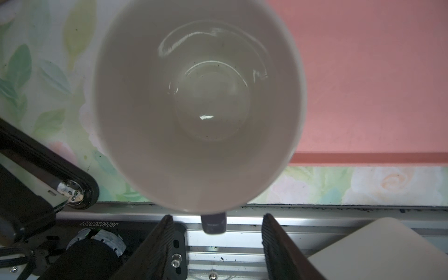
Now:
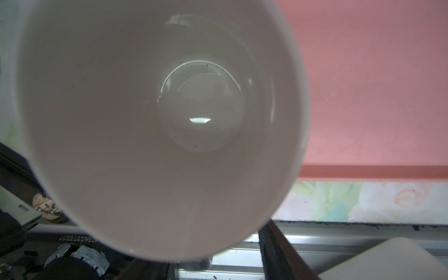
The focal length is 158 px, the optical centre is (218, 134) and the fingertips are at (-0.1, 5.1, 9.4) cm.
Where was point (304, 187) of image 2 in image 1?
[302, 173]
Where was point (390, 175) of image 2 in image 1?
[378, 161]
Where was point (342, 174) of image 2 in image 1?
[336, 161]
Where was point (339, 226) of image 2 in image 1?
[334, 210]
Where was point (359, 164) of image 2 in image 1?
[350, 152]
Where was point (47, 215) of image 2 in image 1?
[71, 201]
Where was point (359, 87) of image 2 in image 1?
[350, 84]
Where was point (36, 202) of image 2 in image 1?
[61, 189]
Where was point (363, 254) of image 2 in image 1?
[354, 233]
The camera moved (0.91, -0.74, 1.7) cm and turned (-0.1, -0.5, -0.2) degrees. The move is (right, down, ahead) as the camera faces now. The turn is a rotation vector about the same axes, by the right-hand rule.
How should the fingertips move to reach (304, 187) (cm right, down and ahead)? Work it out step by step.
In image 1: (302, 173)
Lens distortion: small, but non-square pixels can throw off triangulation
Depth by eye ≈ 14.3 cm
Right of the camera ≈ 7.8 cm
Down from the camera ≈ 4.4 cm
Offset = (right, down, depth) - fingertips = (7.8, 4.4, 14.3) - (-0.1, 5.1, 9.4) = (7.9, -0.7, 4.9) cm
Is that point where the fingertips would close? no
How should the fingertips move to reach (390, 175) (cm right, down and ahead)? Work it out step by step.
In image 1: (378, 161)
Lens distortion: small
Corrected for the turn = (378, 161) rotated by (0.1, 0.5, 0.2) degrees = (381, 162)
Disparity in y = 162 - 175 = -13 px
Pixels from centre = 162 - 134 = 28 px
Depth = (focal length × move down - pixels from centre × move ahead) / disparity = (158 × (-0.74) - 28 × 1.7) / (-13) = (-116.92 - 47.6) / (-13) = -164.52 / (-13) = 12.7 cm
Right of the camera ≈ 13.9 cm
Down from the camera ≈ 3.1 cm
Offset = (right, down, depth) - fingertips = (13.9, 3.1, 12.7) - (-0.1, 5.1, 9.4) = (14.0, -2.0, 3.3) cm
Is that point where the fingertips would close? no
